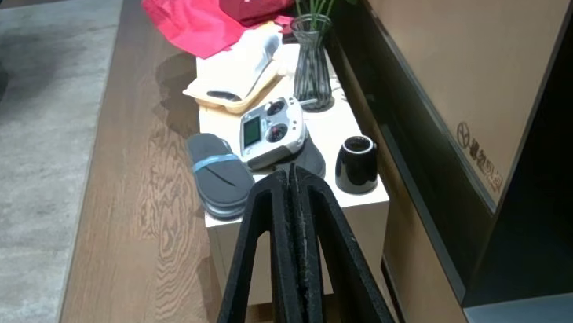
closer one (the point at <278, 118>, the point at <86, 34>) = the point at <278, 118>
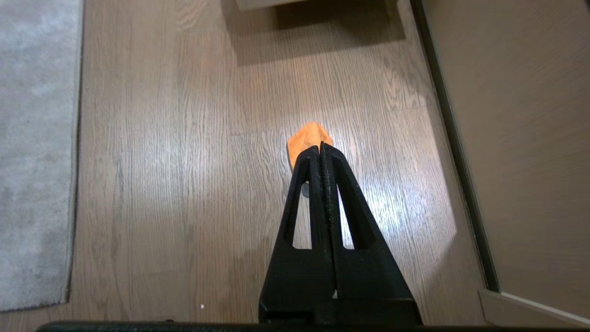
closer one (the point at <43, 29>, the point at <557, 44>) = the point at <557, 44>
